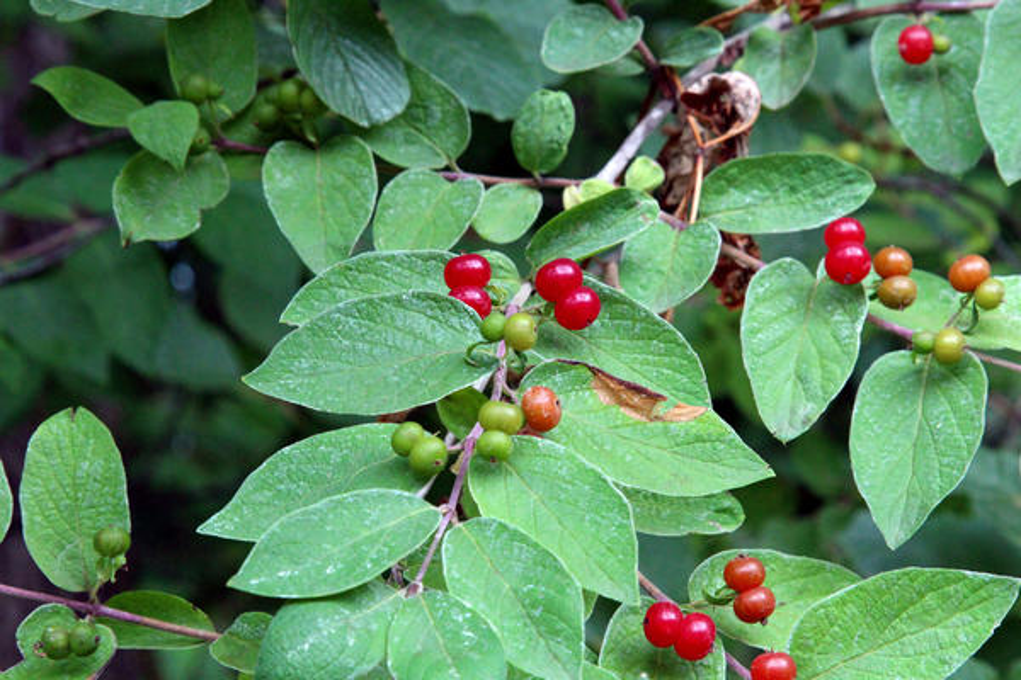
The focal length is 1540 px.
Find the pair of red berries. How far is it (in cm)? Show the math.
Pixel: (567, 293)
Edge pixels: (547, 262), (589, 325)
Apparent size = sqrt((589 - 547)^2 + (325 - 262)^2) = 76 px
True size: about 1.3 cm
Depth = focal length * true size / apparent size = 1540 * 1.3 / 76 = 26.3 cm
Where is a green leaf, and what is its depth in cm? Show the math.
Pixel: (645, 437)
Edge pixels: (521, 385), (764, 478)
Apparent size = sqrt((764 - 521)^2 + (478 - 385)^2) = 260 px
True size: about 4.4 cm
Depth = focal length * true size / apparent size = 1540 * 4.4 / 260 = 26.1 cm
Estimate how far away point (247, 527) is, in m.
0.251
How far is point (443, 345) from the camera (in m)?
0.261
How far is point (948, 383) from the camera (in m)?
0.293
